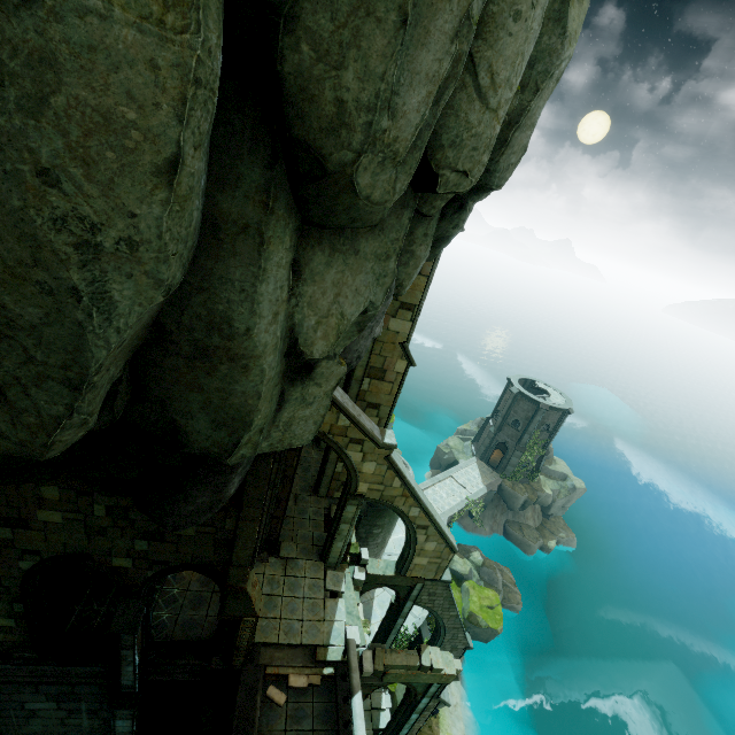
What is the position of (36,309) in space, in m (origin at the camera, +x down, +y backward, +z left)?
(-0.47, -2.97, 2.68)

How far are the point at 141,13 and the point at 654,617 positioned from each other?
64.3m

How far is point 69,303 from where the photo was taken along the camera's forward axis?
9.67 ft

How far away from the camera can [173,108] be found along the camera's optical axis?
2615 millimetres

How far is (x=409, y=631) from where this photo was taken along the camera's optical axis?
23625 millimetres

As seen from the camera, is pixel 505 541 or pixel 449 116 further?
pixel 505 541

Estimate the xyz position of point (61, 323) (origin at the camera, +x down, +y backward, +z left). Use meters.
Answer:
(-0.37, -3.07, 2.56)

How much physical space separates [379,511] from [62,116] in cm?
2282

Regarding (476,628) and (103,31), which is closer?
(103,31)

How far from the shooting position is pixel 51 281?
9.28 feet

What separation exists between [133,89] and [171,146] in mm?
373

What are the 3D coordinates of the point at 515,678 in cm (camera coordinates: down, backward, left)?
(2519, -2980, -1197)

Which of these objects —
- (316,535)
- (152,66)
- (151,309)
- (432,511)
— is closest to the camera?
(152,66)

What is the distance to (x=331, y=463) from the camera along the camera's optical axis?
19922mm

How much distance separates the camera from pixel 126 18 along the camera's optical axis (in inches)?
88.2

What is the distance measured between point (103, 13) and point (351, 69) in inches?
69.9

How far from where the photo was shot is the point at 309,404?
7133mm

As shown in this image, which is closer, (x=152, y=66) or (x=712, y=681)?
(x=152, y=66)

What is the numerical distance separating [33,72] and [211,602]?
17167 mm

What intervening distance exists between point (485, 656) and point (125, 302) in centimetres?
3754

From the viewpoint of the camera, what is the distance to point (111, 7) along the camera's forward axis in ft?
7.15

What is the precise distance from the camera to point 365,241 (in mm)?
5734

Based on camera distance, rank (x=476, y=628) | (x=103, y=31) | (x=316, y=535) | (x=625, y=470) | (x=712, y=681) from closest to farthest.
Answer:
1. (x=103, y=31)
2. (x=316, y=535)
3. (x=476, y=628)
4. (x=712, y=681)
5. (x=625, y=470)
